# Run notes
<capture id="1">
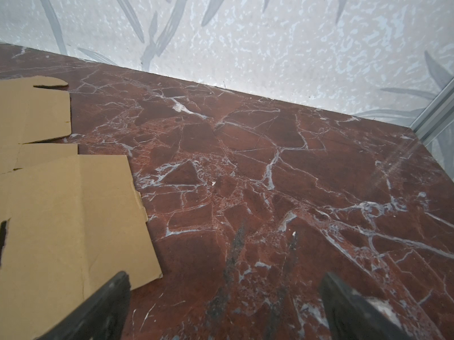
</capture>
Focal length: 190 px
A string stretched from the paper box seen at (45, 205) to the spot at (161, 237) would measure 4.6 in.
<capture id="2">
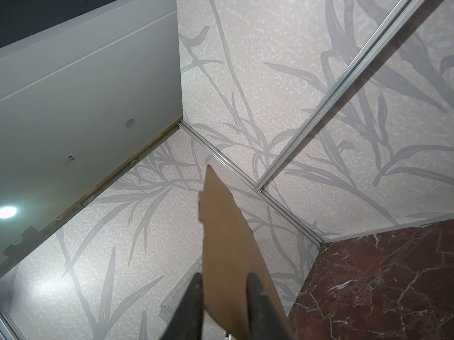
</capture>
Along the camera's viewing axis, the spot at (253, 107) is 27.4 in out.
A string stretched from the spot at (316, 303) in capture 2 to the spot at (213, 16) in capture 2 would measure 36.5 in.
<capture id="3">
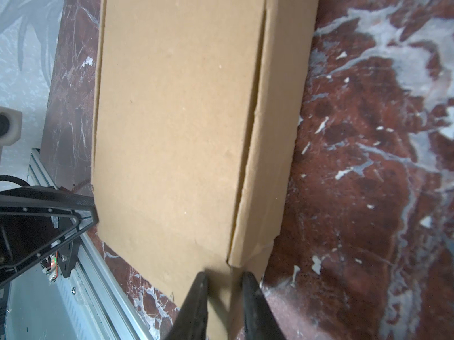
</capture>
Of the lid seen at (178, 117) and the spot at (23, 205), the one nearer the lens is the lid seen at (178, 117).
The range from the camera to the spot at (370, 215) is 3.8 in.
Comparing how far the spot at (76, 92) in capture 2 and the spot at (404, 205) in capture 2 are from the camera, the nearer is the spot at (404, 205) in capture 2.
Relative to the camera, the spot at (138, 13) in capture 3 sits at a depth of 4.8 in.
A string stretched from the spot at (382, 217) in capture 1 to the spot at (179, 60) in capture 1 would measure 17.3 in.
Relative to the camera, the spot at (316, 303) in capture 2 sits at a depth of 25.9 in.
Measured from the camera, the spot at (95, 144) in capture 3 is 6.2 in away.
